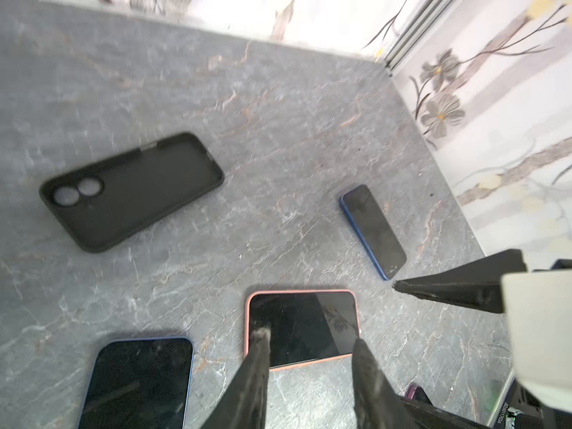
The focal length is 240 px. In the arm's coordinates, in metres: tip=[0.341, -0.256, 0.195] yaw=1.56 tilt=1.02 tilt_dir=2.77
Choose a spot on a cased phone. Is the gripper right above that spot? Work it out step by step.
Cased phone: at (302, 327)
Where the gripper would land: (216, 344)
Gap right in the picture ≈ 0.091 m
Gap up in the picture ≈ 0.015 m
Picture right, in the arm's axes = (cos(yaw), sin(yaw)) = (cos(1.56), sin(1.56)) = (0.011, 1.000)
Picture up, in the arm's axes = (-sin(yaw), cos(yaw)) = (-1.000, 0.011)
Move = gap right * picture right + gap up * picture up = 0.091 * (0.011, 1.000) + 0.015 * (-1.000, 0.011) = (-0.014, 0.091) m
Goal = tip + move = (0.341, -0.256) + (-0.014, 0.091) = (0.327, -0.165) m
Length of the move = sqrt((-0.014)^2 + 0.091^2) = 0.092 m
Lined up (within 0.02 m)? 0.092 >= 0.02, so no
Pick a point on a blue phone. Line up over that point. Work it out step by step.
Blue phone: at (374, 230)
Where the gripper would land: (216, 344)
Gap right in the picture ≈ 0.222 m
Gap up in the picture ≈ 0.153 m
Picture right, in the arm's axes = (cos(yaw), sin(yaw)) = (cos(1.56), sin(1.56)) = (0.011, 1.000)
Picture up, in the arm's axes = (-sin(yaw), cos(yaw)) = (-1.000, 0.011)
Move = gap right * picture right + gap up * picture up = 0.222 * (0.011, 1.000) + 0.153 * (-1.000, 0.011) = (-0.151, 0.224) m
Goal = tip + move = (0.341, -0.256) + (-0.151, 0.224) = (0.190, -0.032) m
Length of the move = sqrt((-0.151)^2 + 0.224^2) = 0.270 m
Already lined up (within 0.02 m)? 0.270 >= 0.02, so no
